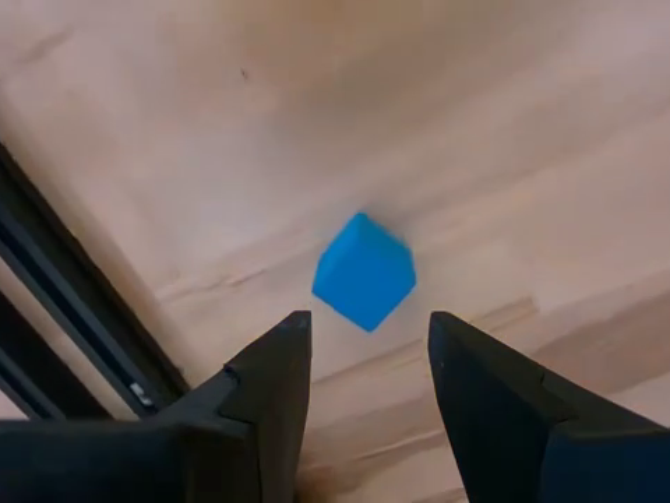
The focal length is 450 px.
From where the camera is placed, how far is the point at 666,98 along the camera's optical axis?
6.42 inches

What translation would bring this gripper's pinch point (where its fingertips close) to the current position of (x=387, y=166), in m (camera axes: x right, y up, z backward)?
(0.010, 0.054, -0.071)

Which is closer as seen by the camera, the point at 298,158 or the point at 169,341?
the point at 298,158

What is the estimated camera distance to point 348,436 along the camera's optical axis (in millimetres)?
239

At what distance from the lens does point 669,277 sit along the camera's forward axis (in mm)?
190

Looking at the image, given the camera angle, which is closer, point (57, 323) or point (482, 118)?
point (482, 118)

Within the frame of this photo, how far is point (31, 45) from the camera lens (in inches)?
6.81

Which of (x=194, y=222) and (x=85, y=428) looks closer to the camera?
(x=85, y=428)

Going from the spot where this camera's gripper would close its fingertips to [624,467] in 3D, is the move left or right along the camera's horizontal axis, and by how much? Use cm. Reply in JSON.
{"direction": "right", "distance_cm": 2.1}

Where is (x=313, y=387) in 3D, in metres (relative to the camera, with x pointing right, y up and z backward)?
(-0.011, -0.069, -0.227)

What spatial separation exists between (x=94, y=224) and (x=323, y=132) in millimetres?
110

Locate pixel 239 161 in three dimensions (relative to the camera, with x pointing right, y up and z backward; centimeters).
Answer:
(-3.9, 3.7, -18.5)

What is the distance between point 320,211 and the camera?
0.625 feet

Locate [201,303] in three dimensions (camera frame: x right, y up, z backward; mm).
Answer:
(-63, -25, -213)

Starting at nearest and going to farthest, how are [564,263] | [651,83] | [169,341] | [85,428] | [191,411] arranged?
1. [85,428]
2. [191,411]
3. [651,83]
4. [564,263]
5. [169,341]

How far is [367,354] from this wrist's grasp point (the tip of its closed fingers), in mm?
112

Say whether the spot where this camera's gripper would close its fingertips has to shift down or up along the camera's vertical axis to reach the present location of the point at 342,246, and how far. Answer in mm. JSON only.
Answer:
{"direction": "up", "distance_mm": 22}

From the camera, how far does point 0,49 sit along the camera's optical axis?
0.572 ft

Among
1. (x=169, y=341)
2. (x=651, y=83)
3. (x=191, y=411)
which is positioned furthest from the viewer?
(x=169, y=341)

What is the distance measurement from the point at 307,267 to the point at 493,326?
0.292 ft

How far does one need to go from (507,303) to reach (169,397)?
0.168 meters

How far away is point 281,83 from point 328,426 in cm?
17.0

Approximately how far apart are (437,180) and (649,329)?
12.0 cm

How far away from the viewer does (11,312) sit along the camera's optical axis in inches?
8.46

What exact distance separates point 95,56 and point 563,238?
0.199 metres

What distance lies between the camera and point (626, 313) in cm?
19.8

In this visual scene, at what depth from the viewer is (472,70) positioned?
0.164m
